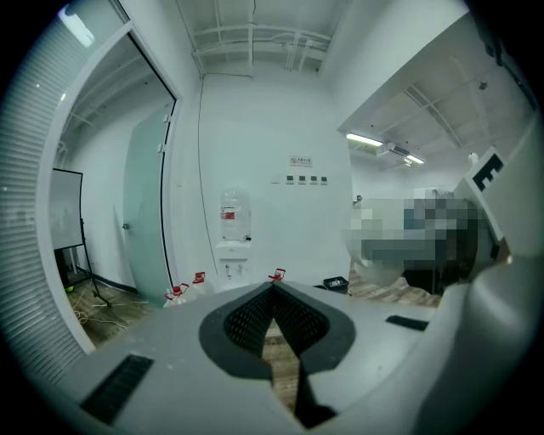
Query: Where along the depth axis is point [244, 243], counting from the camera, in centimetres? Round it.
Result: ~110 centimetres.
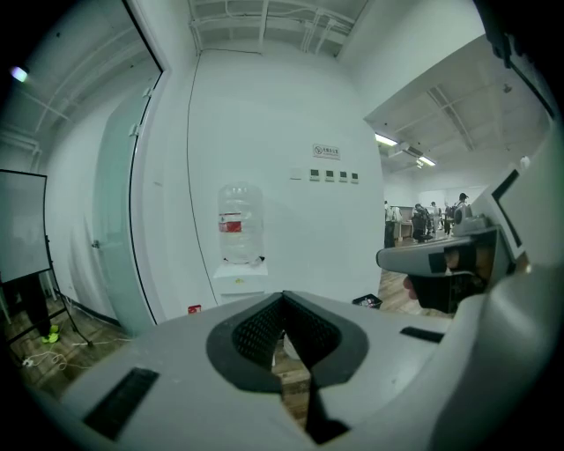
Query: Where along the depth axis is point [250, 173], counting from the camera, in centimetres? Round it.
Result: ~88 centimetres.
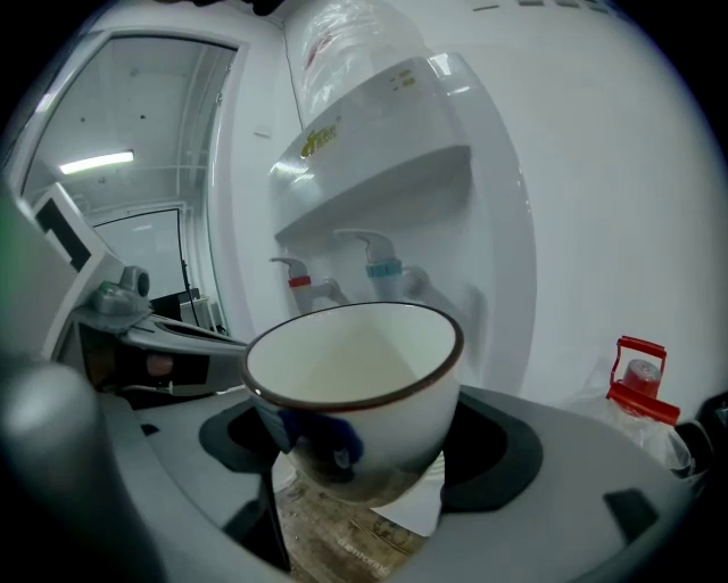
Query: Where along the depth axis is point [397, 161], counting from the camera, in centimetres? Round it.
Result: ~10 centimetres.
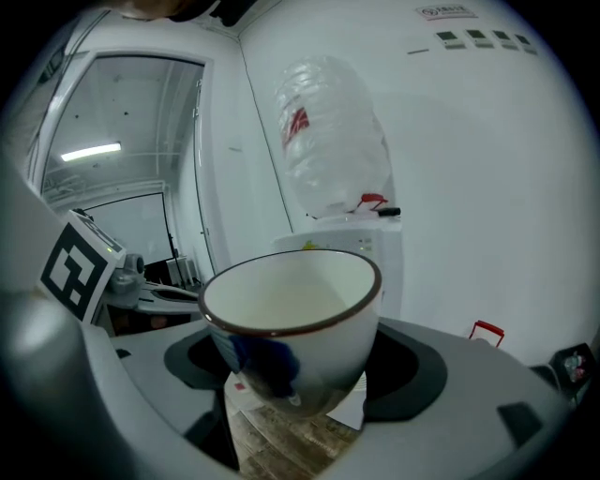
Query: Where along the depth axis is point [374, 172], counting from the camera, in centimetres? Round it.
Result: ~25 centimetres.
